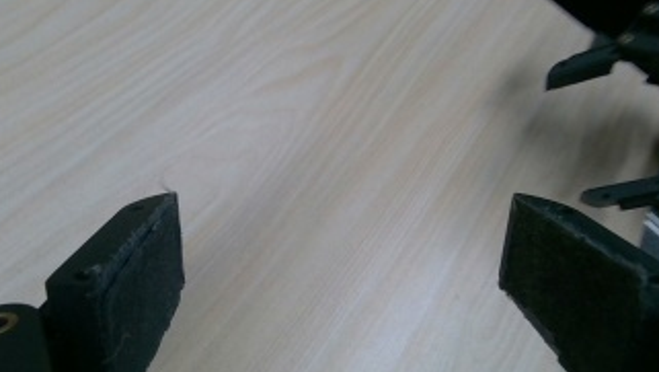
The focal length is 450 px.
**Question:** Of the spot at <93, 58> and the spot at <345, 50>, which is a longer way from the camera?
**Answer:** The spot at <345, 50>

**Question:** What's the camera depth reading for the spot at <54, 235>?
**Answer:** Around 19.3 centimeters

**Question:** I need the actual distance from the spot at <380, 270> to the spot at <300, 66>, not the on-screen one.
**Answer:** Around 13.6 centimeters

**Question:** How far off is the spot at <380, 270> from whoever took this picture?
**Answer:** Around 24.2 centimeters

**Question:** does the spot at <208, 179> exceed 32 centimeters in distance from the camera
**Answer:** No

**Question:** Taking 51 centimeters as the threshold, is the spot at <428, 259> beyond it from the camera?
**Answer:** No

